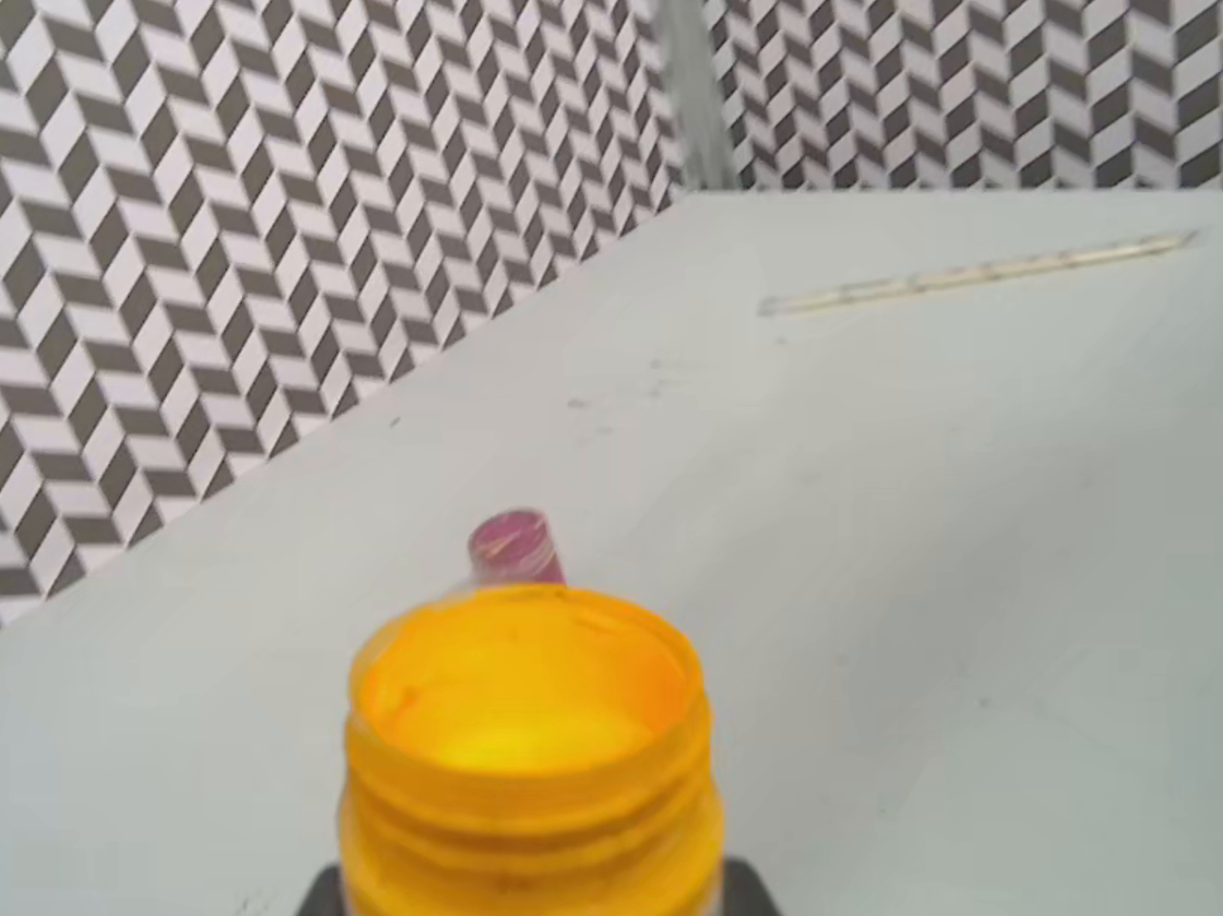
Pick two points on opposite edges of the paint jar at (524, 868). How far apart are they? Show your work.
Actual span ≈ 2.9 cm
Edges: (343, 868), (720, 868)
Span in pixels = 720 - 343 = 377 px
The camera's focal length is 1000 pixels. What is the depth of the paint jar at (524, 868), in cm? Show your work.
Depth = focal length × actual span / span in pixels = 1000 × 2.9 / 377 = 7.7 cm
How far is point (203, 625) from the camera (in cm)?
44.8
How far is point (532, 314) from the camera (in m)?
0.668
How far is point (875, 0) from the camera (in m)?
0.701
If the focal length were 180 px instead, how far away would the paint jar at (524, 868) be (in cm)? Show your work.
Depth = focal length × actual span / span in pixels = 180 × 2.9 / 377 = 1.4 cm
